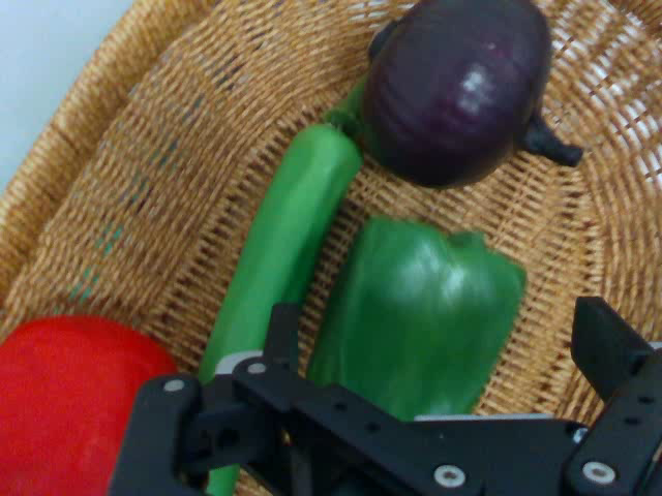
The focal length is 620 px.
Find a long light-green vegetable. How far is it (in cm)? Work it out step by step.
Pixel: (286, 238)
Edge pixels: (245, 245), (313, 273)
Apparent size = sqrt((313 - 245)^2 + (273 - 245)^2) = 74 px
True size ≈ 3.0 cm
Depth = focal length * true size / apparent size = 620 * 3.0 / 74 = 25.1 cm
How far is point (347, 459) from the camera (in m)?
0.106
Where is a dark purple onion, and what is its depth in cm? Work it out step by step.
Pixel: (455, 88)
Edge pixels: (362, 105), (546, 75)
Apparent size = sqrt((546 - 362)^2 + (105 - 75)^2) = 186 px
True size ≈ 6.8 cm
Depth = focal length * true size / apparent size = 620 * 6.8 / 186 = 22.7 cm
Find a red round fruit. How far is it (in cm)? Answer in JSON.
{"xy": [73, 403], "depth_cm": 20.6}
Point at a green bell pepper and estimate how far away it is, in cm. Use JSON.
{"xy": [425, 311], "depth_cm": 20.6}
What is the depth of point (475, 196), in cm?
28.4
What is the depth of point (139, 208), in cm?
27.7
